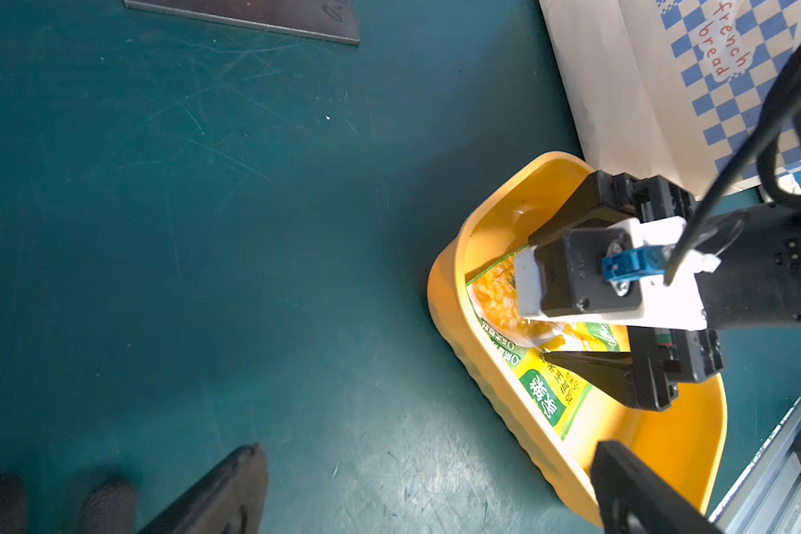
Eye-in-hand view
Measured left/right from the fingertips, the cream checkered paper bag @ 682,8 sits 20.1 centimeters right.
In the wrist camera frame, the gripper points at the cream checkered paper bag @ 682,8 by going up.
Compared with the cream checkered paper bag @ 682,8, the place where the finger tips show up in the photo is lower.
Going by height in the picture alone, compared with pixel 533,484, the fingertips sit higher.
